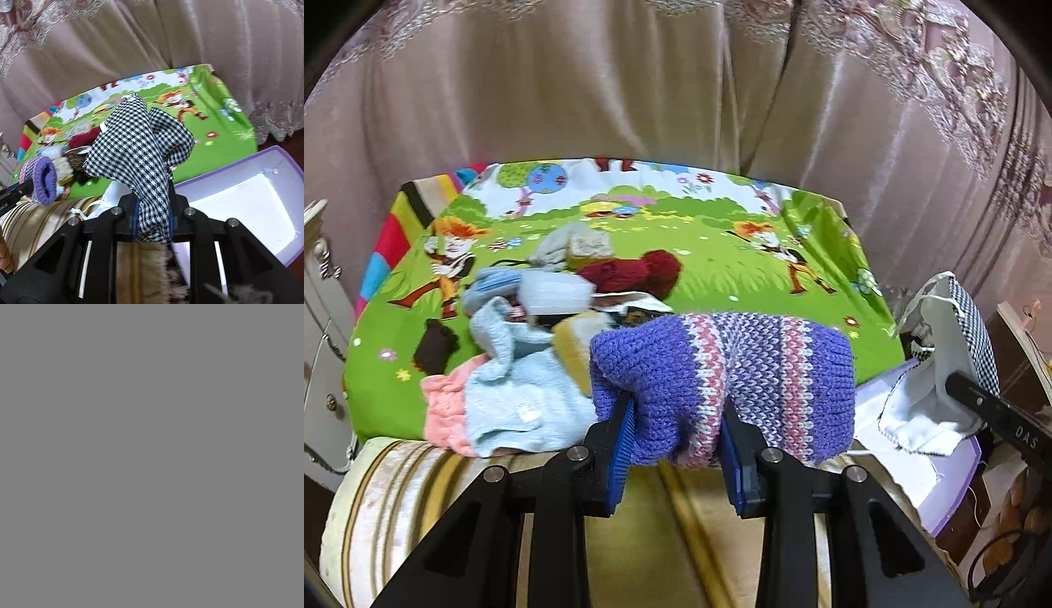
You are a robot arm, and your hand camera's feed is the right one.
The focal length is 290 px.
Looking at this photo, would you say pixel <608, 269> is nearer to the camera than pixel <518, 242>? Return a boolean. true
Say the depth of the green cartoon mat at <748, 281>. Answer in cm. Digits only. 43.4
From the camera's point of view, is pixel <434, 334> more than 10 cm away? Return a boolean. true
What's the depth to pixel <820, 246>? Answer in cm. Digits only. 55.2
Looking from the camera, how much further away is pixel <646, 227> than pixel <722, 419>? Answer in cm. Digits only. 41.1
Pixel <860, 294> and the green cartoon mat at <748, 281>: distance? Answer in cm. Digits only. 23.4
